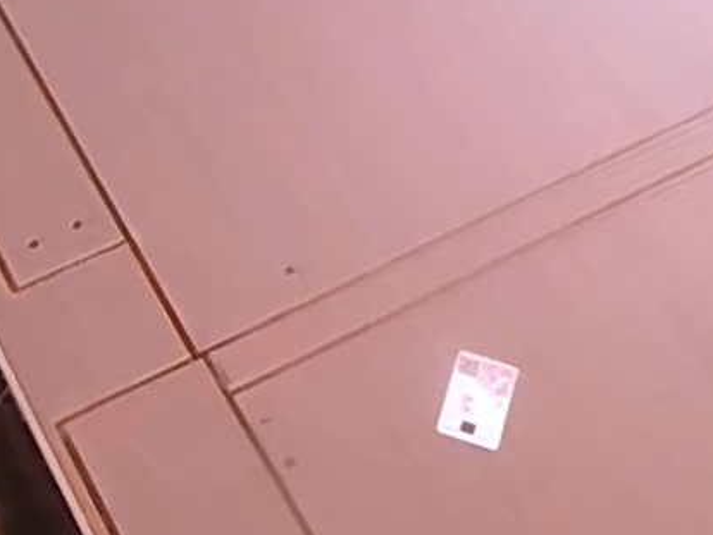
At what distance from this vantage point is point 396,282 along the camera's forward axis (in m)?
0.721

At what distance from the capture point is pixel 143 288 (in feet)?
2.279

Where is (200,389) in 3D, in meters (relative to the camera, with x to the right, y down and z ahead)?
(-0.104, 0.082, 0.669)

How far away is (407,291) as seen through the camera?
721 millimetres

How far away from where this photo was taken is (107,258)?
0.704 m

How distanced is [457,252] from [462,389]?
4.39 inches

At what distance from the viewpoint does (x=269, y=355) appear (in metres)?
0.683

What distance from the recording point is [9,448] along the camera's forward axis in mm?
660

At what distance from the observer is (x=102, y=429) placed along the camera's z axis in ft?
2.129

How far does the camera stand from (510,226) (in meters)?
0.749

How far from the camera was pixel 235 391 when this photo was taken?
668mm

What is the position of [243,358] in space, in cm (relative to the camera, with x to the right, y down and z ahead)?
(-7.6, 6.2, 67.9)

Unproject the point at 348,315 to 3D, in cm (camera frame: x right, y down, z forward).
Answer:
(-0.6, 3.4, 70.7)
